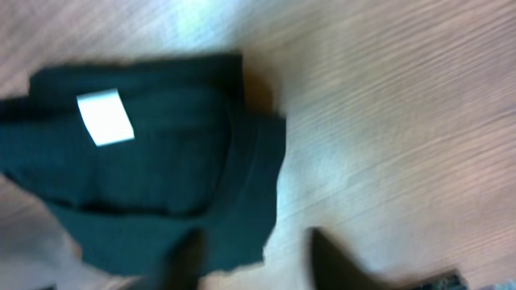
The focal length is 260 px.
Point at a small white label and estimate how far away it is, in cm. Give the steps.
Location: (101, 107)
Opposite edges: (97, 92), (114, 142)
Size in pixels = sqrt((114 - 97)**2 + (142 - 92)**2) = 53 px
True size ~ 4.3 cm
Distance from the camera = focal length * true size / size in pixels = 260 * 4.3 / 53 = 21.1 cm
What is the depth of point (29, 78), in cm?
21.1
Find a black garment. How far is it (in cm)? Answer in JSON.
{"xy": [181, 180], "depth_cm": 23.3}
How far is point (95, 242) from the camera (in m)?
0.26
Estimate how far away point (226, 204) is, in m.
0.24
